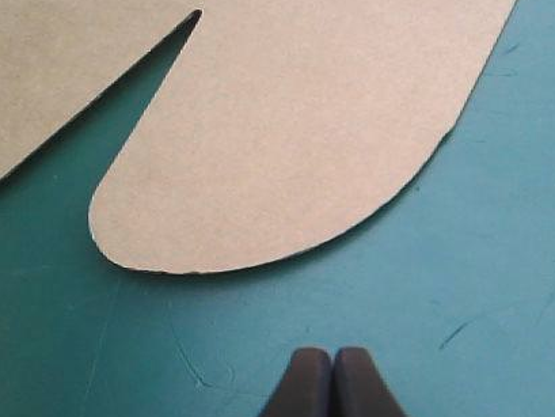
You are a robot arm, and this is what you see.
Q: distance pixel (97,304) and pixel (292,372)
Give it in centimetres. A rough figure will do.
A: 11 centimetres
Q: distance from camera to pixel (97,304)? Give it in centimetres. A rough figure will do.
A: 20 centimetres
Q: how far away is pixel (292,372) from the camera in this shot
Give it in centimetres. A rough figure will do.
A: 11 centimetres
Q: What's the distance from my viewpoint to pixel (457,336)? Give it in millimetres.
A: 197 millimetres
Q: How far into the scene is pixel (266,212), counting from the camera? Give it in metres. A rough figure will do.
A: 0.21 metres
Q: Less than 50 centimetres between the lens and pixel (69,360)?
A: Yes
